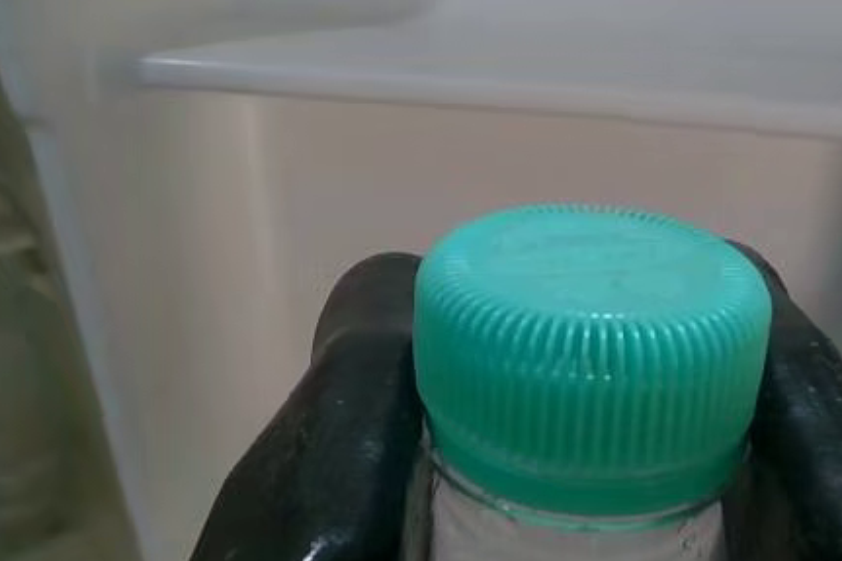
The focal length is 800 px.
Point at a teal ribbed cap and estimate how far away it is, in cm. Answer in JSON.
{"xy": [590, 339], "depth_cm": 5.9}
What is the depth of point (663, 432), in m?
0.06
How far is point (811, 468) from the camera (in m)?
0.06
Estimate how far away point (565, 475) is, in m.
0.06
